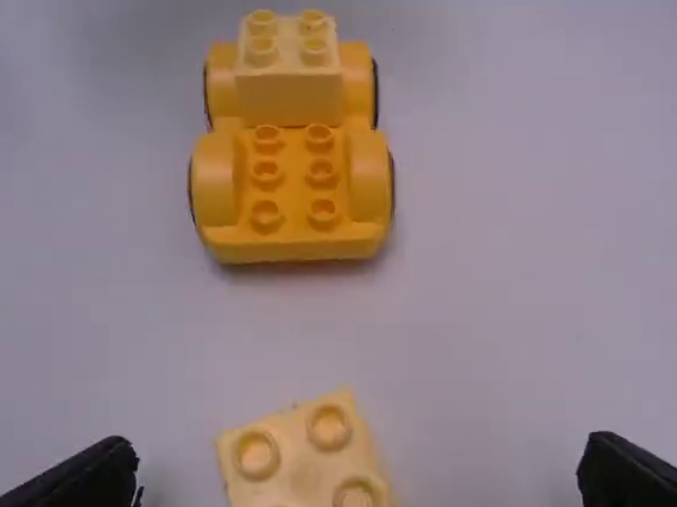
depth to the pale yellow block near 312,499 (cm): 9.4
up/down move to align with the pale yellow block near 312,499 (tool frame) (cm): 0.6 down
